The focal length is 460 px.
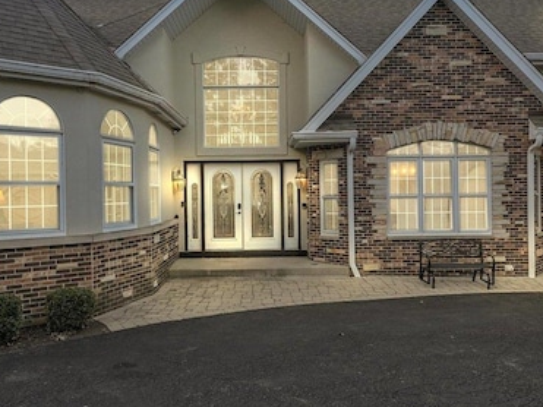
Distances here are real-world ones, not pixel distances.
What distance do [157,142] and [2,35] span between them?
392 cm

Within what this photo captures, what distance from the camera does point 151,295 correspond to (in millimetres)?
9026

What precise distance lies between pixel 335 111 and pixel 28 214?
650 centimetres

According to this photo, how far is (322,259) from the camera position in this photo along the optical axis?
11160mm

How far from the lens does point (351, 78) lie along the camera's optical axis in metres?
10.2

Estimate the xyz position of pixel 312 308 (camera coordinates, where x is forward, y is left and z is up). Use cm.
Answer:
(809, -70, -180)

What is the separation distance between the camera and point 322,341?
6305 mm

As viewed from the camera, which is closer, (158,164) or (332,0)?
(158,164)

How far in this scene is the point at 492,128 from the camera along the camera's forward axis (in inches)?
409

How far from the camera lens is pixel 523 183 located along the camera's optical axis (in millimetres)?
10470

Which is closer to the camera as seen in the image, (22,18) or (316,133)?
(22,18)

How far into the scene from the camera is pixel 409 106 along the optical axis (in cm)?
1040

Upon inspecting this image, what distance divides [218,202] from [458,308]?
6.66 m

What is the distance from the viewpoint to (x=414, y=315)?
298 inches

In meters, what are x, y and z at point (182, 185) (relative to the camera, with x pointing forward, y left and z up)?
(12.24, 2.38, 0.49)

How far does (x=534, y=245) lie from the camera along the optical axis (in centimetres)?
1045

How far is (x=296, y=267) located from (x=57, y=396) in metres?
6.58

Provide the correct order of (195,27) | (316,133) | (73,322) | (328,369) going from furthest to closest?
(195,27), (316,133), (73,322), (328,369)

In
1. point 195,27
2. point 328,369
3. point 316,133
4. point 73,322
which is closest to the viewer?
point 328,369

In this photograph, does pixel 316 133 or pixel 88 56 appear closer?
pixel 88 56

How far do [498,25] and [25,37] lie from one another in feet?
37.3

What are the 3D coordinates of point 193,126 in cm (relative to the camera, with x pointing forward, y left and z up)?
(1241, 210, 208)

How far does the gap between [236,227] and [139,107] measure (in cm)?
457
